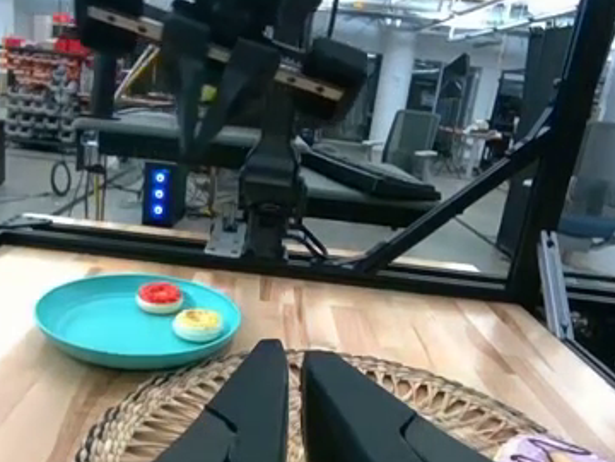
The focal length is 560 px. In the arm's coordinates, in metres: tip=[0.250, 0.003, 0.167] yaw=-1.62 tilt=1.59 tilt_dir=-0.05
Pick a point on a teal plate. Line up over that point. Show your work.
Teal plate: at (91, 317)
Going straight down, the gripper lands: below the image
Error right in the image ≈ -0.127 m
Error up in the image ≈ 0.326 m
Image right, in the arm's axes = (cos(yaw), sin(yaw)) = (cos(-1.62), sin(-1.62)) = (-0.049, -0.999)
Image up, in the arm's axes = (-sin(yaw), cos(yaw)) = (0.999, -0.049)
Move = error right × image right + error up × image up = -0.127 × (-0.049, -0.999) + 0.326 × (0.999, -0.049) = (0.332, 0.111) m
Goal = tip + move = (0.250, 0.003) + (0.332, 0.111) = (0.582, 0.114) m
Distance to move = √(0.332² + 0.111²) = 0.350 m
Already lined up (within 0.02 m)? 0.350 ≥ 0.02, so no
